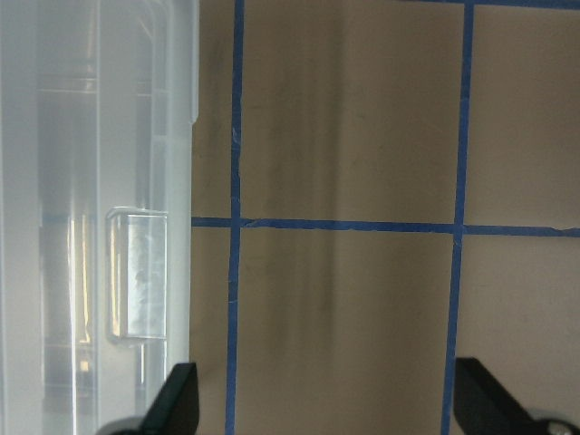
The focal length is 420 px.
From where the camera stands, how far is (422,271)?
45.1 cm

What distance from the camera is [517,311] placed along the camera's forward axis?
17.98 inches

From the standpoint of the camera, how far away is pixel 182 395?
0.127 meters

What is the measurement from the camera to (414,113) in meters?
0.439

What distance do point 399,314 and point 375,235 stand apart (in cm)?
9.0

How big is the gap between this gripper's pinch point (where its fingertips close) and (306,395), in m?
0.326

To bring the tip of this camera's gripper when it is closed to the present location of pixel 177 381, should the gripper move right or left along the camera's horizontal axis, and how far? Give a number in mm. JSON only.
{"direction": "left", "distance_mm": 47}

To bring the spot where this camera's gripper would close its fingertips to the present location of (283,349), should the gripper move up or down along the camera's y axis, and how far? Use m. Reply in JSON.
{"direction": "down", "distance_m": 0.084}

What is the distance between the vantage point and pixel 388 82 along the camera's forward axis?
436mm

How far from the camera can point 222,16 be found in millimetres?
427

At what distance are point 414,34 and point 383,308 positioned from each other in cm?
28.8

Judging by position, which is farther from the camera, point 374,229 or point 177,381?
point 374,229

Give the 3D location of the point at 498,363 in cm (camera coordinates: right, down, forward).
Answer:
(22.7, 16.0, 46.0)

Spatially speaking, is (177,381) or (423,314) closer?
(177,381)

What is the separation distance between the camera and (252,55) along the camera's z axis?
43.0 cm

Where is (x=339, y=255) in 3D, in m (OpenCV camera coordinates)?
(0.050, 0.040, 0.447)

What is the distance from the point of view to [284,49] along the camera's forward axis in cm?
43.1

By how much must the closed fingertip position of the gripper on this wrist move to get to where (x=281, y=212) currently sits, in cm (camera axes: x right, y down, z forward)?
(-2.3, -6.3, 28.2)

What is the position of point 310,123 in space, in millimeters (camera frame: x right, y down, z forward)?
(19, -97, 437)

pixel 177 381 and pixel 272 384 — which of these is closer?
pixel 177 381

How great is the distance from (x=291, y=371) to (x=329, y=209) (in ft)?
0.585

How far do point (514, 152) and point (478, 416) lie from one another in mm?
388

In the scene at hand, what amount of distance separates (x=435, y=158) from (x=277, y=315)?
23.6cm

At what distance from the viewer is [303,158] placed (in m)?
0.439

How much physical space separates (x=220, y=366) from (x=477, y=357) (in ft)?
0.913
